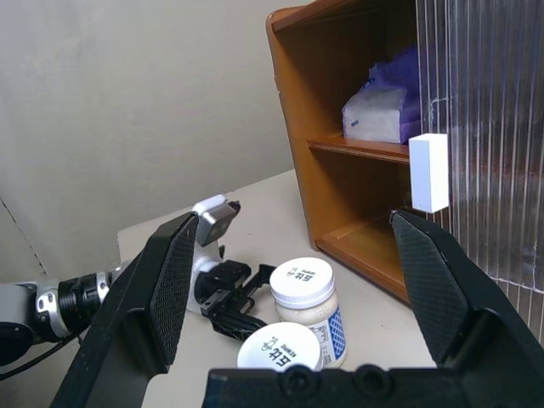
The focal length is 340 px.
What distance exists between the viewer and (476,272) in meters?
0.074

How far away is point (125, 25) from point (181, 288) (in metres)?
0.884

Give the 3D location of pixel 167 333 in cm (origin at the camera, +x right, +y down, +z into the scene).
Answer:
(-2.3, 3.0, 7.6)

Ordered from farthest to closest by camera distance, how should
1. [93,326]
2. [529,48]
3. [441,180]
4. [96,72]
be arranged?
[96,72] > [441,180] > [529,48] > [93,326]

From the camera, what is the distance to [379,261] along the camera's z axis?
0.372m

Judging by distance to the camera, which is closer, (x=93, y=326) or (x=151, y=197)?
(x=93, y=326)

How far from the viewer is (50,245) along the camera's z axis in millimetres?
852

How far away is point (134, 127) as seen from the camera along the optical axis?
84.4cm

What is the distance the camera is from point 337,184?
43.4 cm

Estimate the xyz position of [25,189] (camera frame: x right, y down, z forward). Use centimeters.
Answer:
(-59.0, -3.2, 80.7)

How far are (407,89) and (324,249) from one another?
0.720 feet

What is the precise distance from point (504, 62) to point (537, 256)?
120 millimetres

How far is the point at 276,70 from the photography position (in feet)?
1.229

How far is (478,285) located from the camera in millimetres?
71

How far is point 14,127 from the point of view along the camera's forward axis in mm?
772

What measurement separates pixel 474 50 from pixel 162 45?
0.788m

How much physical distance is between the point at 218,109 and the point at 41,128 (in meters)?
0.426

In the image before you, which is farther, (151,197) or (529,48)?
(151,197)

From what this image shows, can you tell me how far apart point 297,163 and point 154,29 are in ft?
2.060

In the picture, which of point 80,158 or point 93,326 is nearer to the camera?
point 93,326

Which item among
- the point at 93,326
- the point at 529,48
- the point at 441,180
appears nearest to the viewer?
the point at 93,326

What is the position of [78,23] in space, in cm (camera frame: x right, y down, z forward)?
(-43.4, -41.3, 75.9)

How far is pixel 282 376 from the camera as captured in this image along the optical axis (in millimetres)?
62
